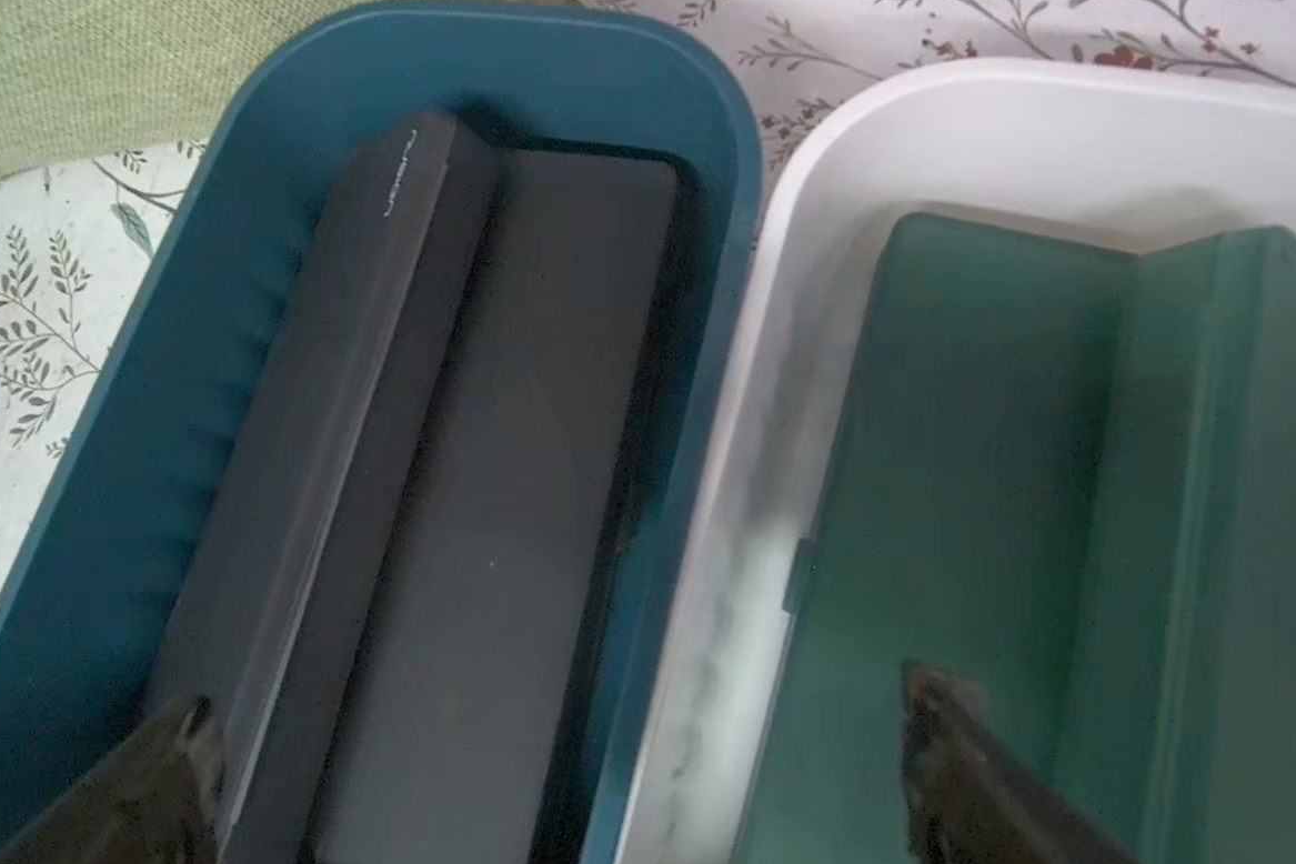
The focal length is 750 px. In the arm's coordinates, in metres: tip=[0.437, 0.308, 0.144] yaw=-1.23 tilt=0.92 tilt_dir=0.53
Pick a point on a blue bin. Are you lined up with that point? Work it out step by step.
Blue bin: pixel (551, 77)
Going straight down, the gripper lands at: (637, 726)
Gap right in the picture ≈ -0.021 m
Gap up in the picture ≈ 0.165 m
Picture right, in the arm's axes = (cos(yaw), sin(yaw)) = (cos(-1.23), sin(-1.23)) = (0.334, -0.942)
Picture up, in the arm's axes = (-sin(yaw), cos(yaw)) = (0.942, 0.334)
Move = gap right × picture right + gap up × picture up = -0.021 × (0.334, -0.942) + 0.165 × (0.942, 0.334) = (0.148, 0.075) m
New position = tip + move = (0.437, 0.308) + (0.148, 0.075) = (0.585, 0.383) m
Length of the move = √(0.148² + 0.075²) = 0.166 m
Lined up (within 0.02 m)? 0.166 ≥ 0.02, so no
